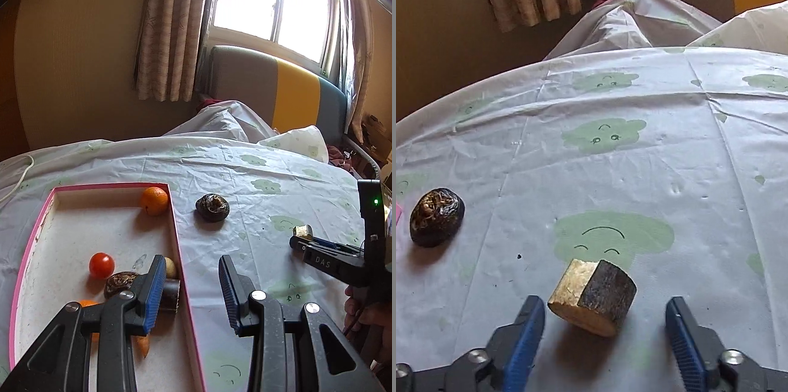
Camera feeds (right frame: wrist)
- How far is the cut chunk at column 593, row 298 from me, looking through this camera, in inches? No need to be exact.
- 4 inches
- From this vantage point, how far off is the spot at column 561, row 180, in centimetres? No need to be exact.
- 20 centimetres
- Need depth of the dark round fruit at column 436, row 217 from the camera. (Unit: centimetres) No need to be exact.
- 18 centimetres
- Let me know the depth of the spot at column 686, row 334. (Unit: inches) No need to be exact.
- 3 inches
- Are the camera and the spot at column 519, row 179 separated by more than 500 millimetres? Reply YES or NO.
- NO
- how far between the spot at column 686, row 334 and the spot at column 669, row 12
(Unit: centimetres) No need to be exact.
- 66 centimetres
